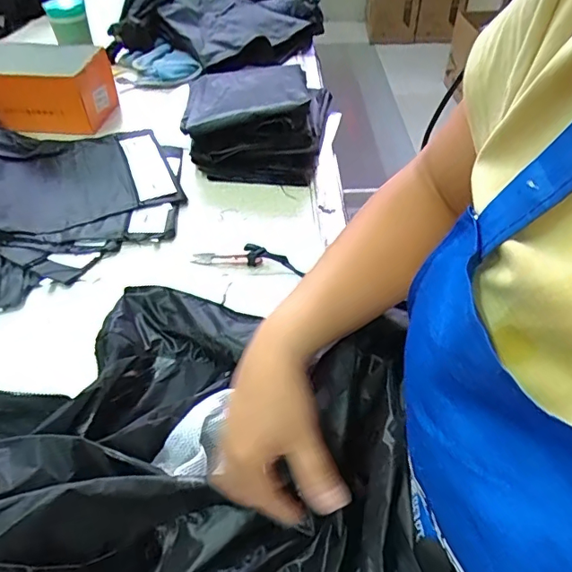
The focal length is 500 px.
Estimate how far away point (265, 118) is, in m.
0.944
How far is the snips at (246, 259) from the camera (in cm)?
72.3
